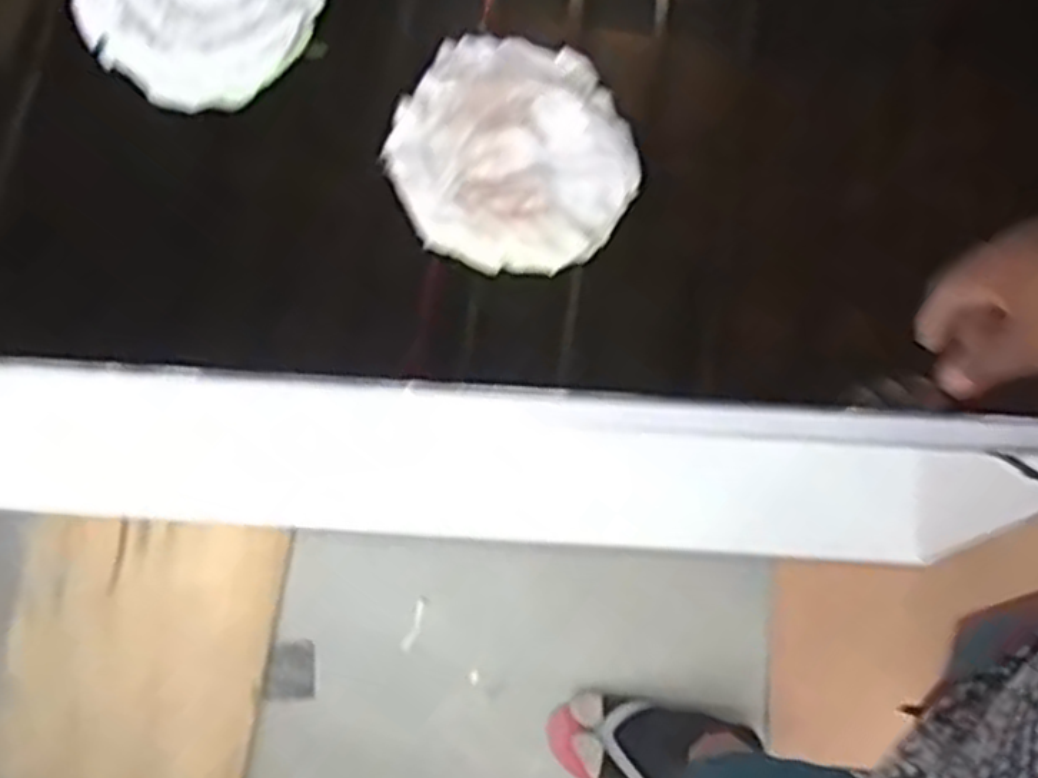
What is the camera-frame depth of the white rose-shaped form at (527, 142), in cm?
77.8
